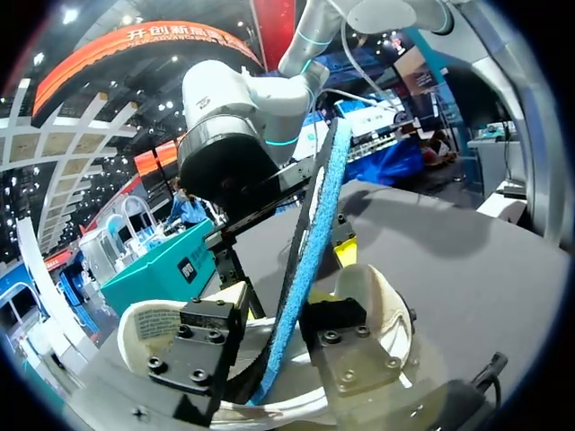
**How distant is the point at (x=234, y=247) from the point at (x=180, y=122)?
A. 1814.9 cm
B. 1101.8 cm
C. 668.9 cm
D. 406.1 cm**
C

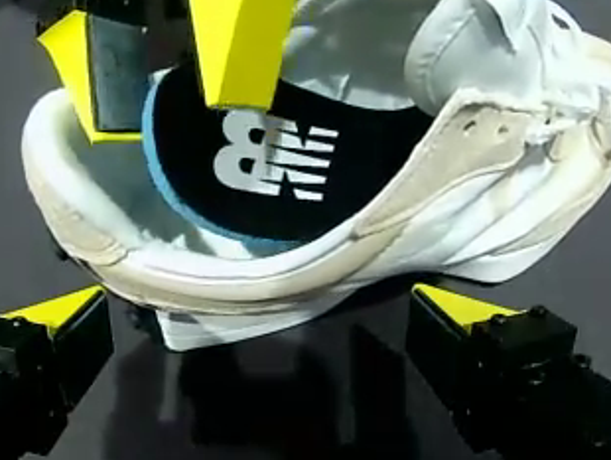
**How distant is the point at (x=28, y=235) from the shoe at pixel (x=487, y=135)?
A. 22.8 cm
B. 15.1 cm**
A

